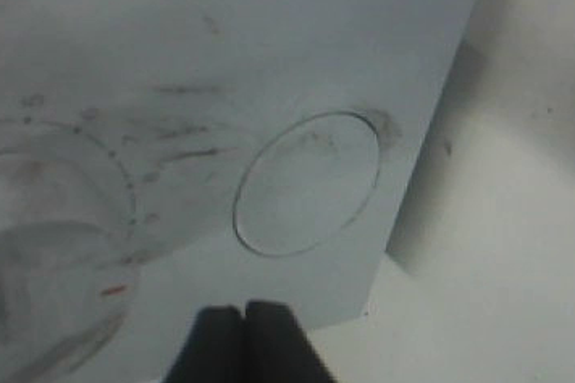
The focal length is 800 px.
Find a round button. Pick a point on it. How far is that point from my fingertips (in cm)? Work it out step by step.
Where the fingertips would meet: pixel (238, 364), depth ≈ 12.0 cm
Round button: pixel (310, 181), depth ≈ 16.0 cm
Forward = object depth - fingertip depth = 16.0 - 12.0 = 4.0 cm
Right of the fingertips ≈ 1.4 cm
Down from the fingertips ≈ -2.6 cm
Straight-line distance = √(forward² + right² + down²) = √(4.0² + 1.4² + (-2.6)²) = 5.0 cm
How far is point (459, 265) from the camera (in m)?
0.192
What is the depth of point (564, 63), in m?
0.160
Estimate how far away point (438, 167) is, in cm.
19.4
